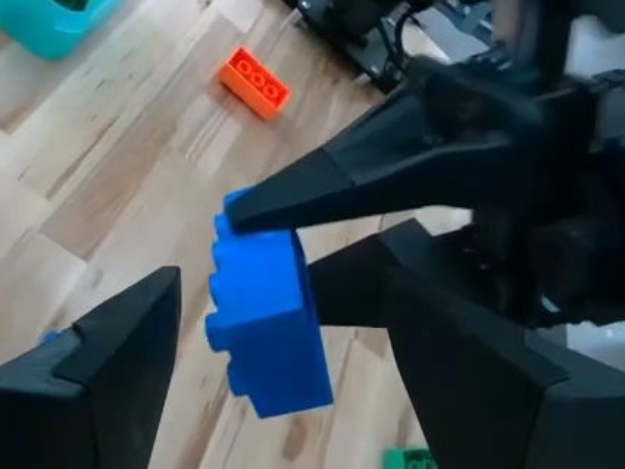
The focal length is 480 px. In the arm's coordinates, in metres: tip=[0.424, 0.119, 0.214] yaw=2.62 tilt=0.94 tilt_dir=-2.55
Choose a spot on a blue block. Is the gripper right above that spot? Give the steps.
Blue block: pixel (262, 327)
Going straight down, the gripper lands at: (265, 302)
Gap right in the picture ≈ 0.001 m
Gap up in the picture ≈ -0.005 m
Picture right, in the arm's axes = (cos(yaw), sin(yaw)) = (cos(2.62), sin(2.62)) = (-0.867, 0.498)
Picture up, in the arm's axes = (-sin(yaw), cos(yaw)) = (-0.498, -0.867)
Move = gap right × picture right + gap up × picture up = 0.001 × (-0.867, 0.498) + (-0.005) × (-0.498, -0.867) = (0.002, 0.005) m
New position = tip + move = (0.424, 0.119) + (0.002, 0.005) = (0.426, 0.124) m
Distance to move = √(0.002² + 0.005²) = 0.005 m
Lined up (within 0.02 m)? 0.005 < 0.02, so yes
